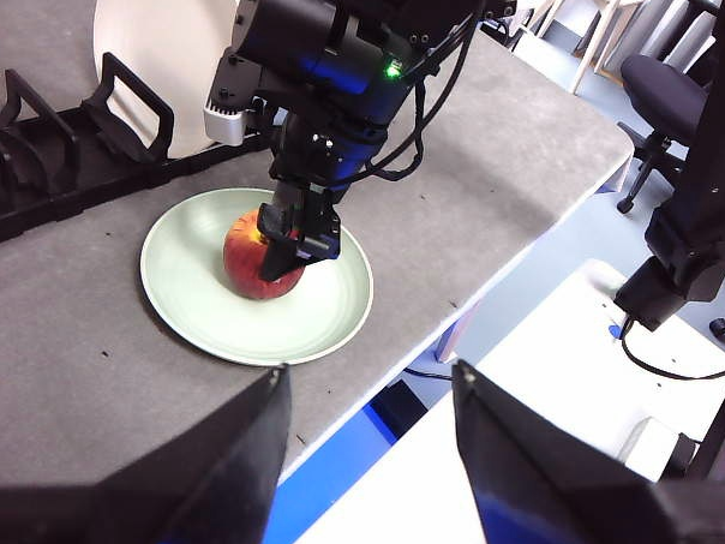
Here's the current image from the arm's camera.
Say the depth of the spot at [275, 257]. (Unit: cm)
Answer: Around 42.2cm.
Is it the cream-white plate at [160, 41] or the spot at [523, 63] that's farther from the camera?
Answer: That would be the spot at [523, 63].
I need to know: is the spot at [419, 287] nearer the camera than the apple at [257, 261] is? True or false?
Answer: false
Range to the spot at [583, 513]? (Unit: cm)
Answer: Estimated at 6.9cm.
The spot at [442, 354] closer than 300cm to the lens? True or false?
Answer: true
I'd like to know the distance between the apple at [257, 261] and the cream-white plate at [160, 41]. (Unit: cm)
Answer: Looks like 26.4cm.
